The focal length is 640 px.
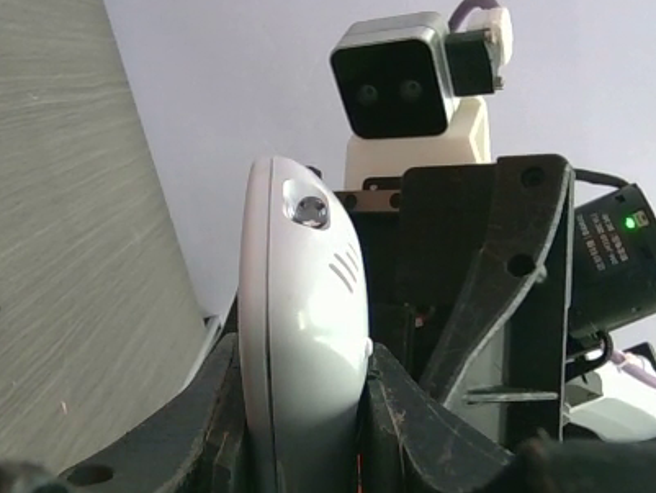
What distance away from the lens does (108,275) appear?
0.53 meters

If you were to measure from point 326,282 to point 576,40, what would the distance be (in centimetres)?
73.2

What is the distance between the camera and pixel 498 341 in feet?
0.66

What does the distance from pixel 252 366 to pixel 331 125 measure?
67.6 centimetres

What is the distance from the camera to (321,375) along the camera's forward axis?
0.297ft

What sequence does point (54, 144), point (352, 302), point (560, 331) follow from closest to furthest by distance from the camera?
point (352, 302), point (560, 331), point (54, 144)

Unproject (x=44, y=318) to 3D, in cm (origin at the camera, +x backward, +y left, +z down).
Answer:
(-40.9, 18.2, 4.6)

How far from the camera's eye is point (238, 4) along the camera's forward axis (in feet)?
2.33

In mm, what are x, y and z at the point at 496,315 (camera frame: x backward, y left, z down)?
(-180, -47, 19)

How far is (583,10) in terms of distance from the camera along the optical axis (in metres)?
0.72

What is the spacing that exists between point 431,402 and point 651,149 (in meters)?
0.77

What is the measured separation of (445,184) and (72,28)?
1.558ft

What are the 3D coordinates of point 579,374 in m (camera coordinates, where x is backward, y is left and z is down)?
(-0.343, -0.135, 0.069)

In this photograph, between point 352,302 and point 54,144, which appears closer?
point 352,302

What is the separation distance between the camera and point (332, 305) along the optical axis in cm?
9.0

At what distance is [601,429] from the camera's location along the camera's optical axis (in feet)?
1.46

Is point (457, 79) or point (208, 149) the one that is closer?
point (457, 79)

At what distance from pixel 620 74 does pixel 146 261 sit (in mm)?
563

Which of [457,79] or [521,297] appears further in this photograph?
[457,79]

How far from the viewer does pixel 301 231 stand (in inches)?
3.68

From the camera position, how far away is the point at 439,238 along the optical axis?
229 millimetres

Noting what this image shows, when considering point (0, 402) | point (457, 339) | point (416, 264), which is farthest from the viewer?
point (0, 402)
